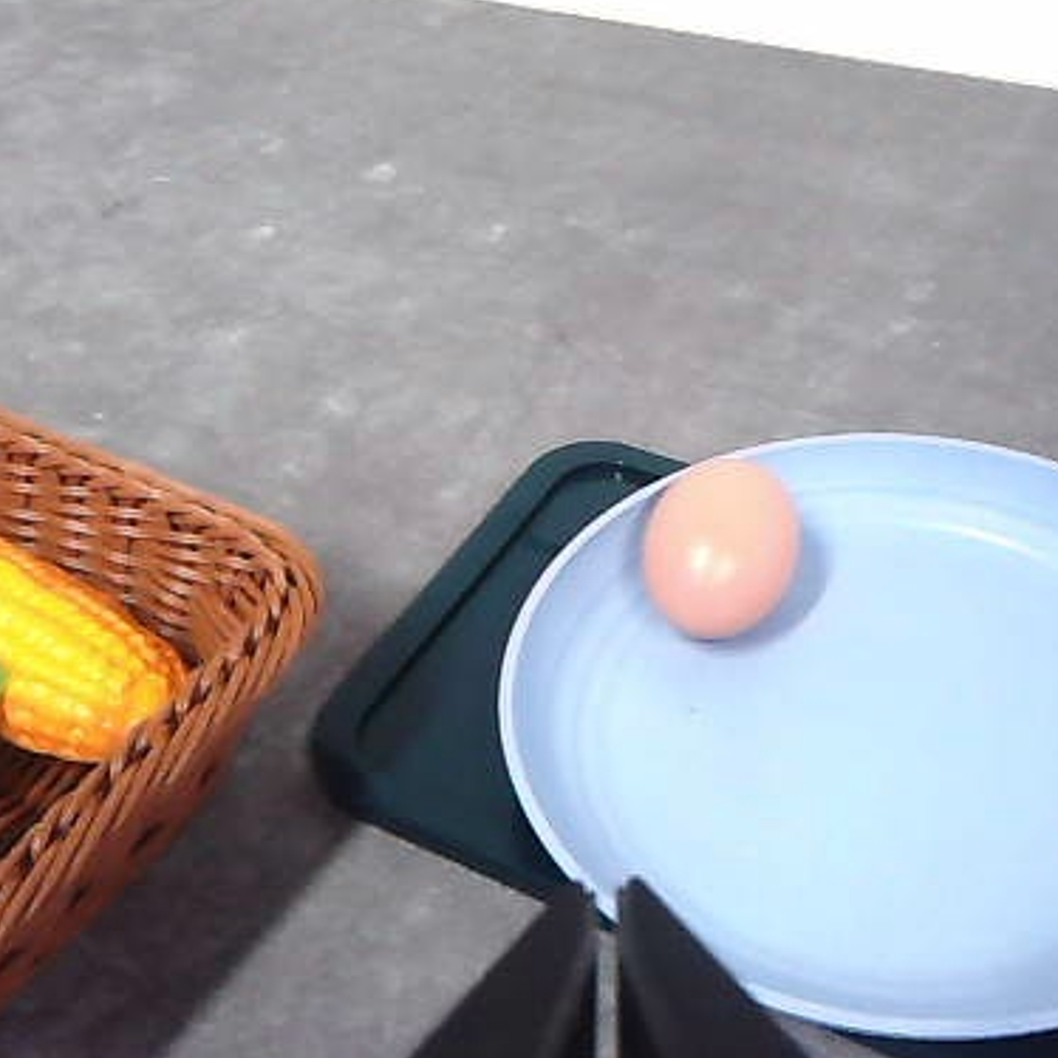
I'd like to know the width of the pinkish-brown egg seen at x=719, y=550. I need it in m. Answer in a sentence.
The pinkish-brown egg seen at x=719, y=550 is approximately 0.043 m in width.
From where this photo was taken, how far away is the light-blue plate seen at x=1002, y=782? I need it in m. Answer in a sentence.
From the viewpoint of this photo, the light-blue plate seen at x=1002, y=782 is 0.327 m away.
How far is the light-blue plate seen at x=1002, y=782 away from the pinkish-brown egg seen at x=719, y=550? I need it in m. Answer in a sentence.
A straight line from the light-blue plate seen at x=1002, y=782 to the pinkish-brown egg seen at x=719, y=550 would be 0.094 m long.
